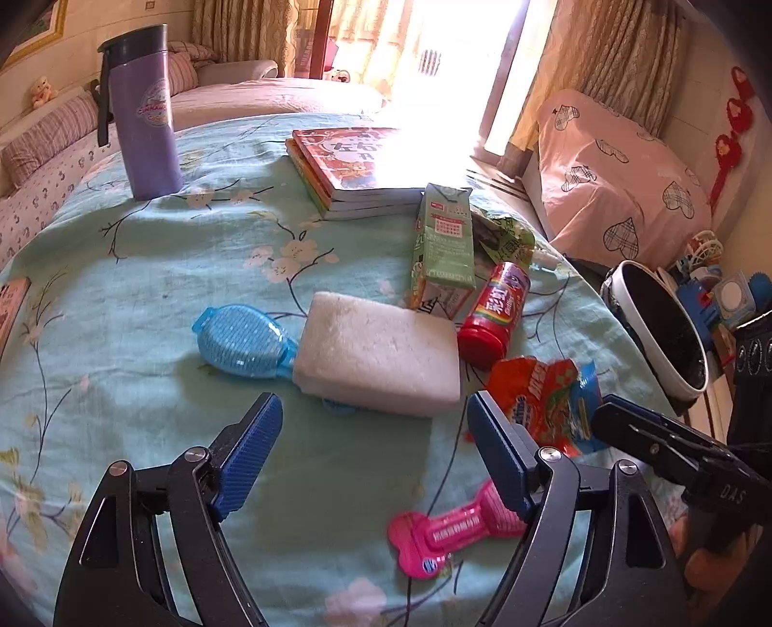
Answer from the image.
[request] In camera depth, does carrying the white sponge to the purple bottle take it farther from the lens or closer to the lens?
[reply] farther
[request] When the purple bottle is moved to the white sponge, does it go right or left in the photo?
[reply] right
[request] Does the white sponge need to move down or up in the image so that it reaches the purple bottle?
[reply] up
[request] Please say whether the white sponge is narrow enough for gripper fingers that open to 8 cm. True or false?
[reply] true
